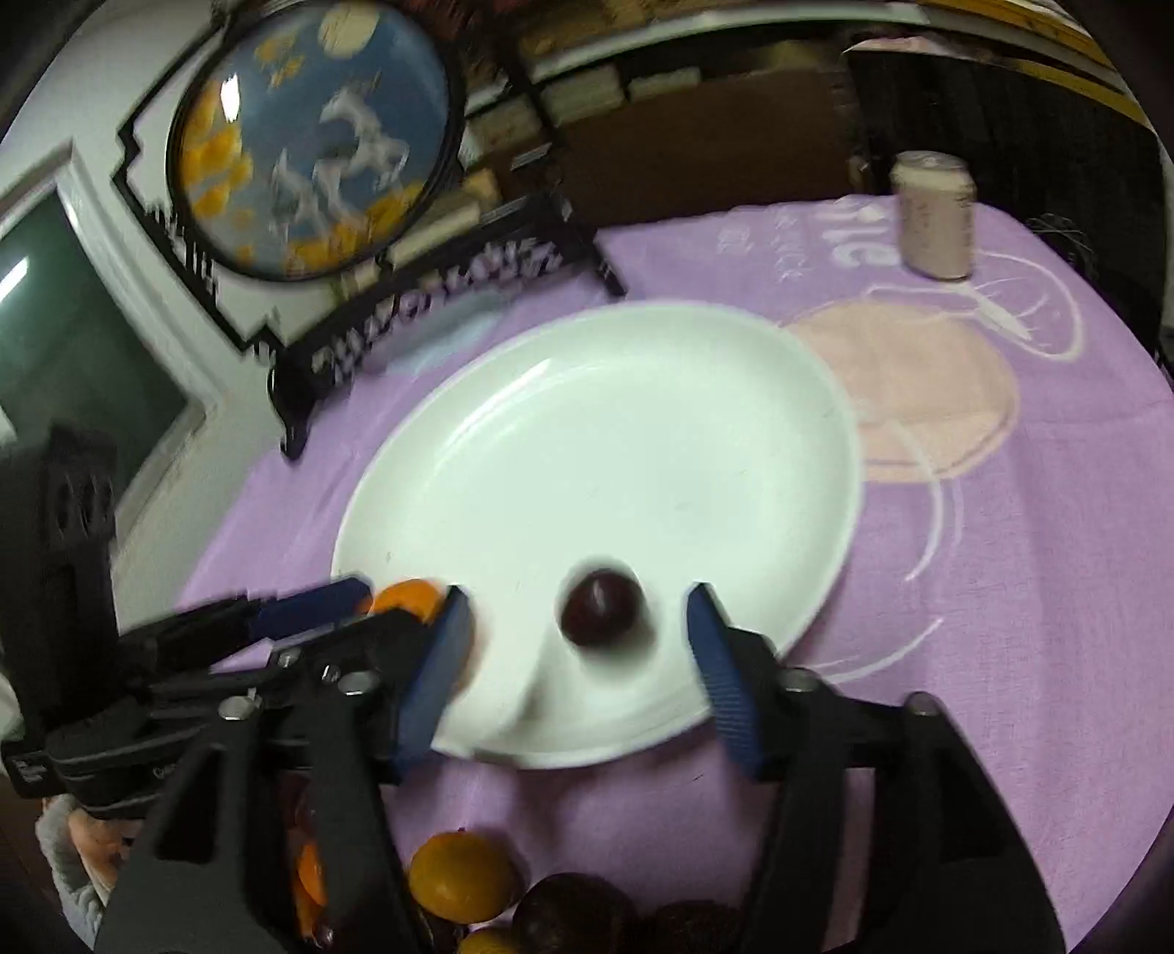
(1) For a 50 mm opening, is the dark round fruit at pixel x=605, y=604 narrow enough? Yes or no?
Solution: Yes
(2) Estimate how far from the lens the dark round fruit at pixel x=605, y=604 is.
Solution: Approx. 140 mm
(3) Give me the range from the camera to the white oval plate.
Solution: Approx. 218 mm
